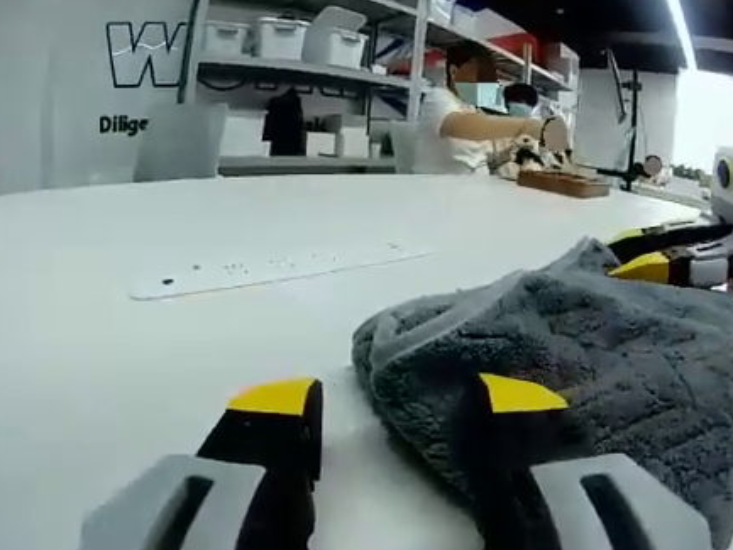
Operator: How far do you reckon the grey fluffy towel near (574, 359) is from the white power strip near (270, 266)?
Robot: around 257 millimeters
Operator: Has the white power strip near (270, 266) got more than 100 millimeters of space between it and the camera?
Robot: yep
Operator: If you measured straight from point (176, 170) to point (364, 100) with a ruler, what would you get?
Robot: around 2135 millimeters
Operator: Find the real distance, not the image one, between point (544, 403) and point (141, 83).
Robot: around 2965 millimeters
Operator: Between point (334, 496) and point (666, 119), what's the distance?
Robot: around 6469 millimeters
